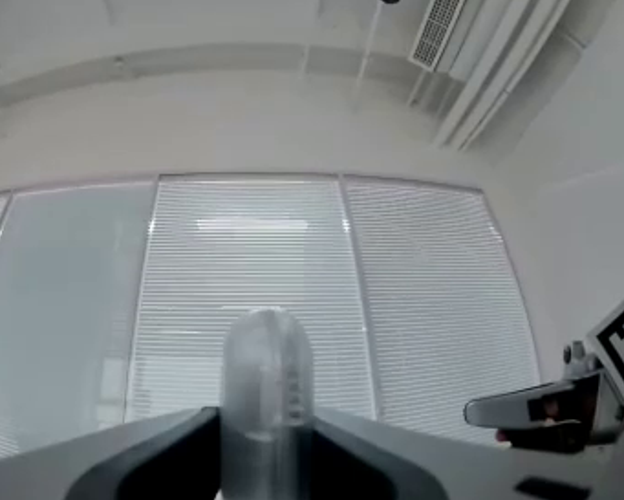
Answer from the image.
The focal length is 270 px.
Q: I need to know: is the spot at x=21, y=204 over 300 centimetres from the camera? Write 1 for yes and 0 for no.
A: 0
Q: I need to know: is the spot at x=310, y=259 over 200 centimetres from the camera? Write 1 for yes and 0 for no.
A: 0
Q: I need to know: is the spot at x=231, y=292 over 300 centimetres from the camera? Write 1 for yes and 0 for no.
A: 0
Q: I need to know: is the spot at x=299, y=169 over 100 centimetres from the camera? Write 1 for yes and 0 for no.
A: 1
Q: I need to know: is the spot at x=150, y=48 over 100 centimetres from the camera? Write 1 for yes and 0 for no.
A: 1
Q: I need to know: is the spot at x=354, y=123 over 360 centimetres from the camera? Write 1 for yes and 0 for no.
A: 0
Q: Guess how far the spot at x=90, y=414 is from the lens. No need to be exact. Write numbers in words.
A: Seventy-eight centimetres
Q: Give me the direct distance from the spot at x=299, y=169 to the spot at x=354, y=123. No need to be exact. Write numbers in words.
A: Sixty-two centimetres
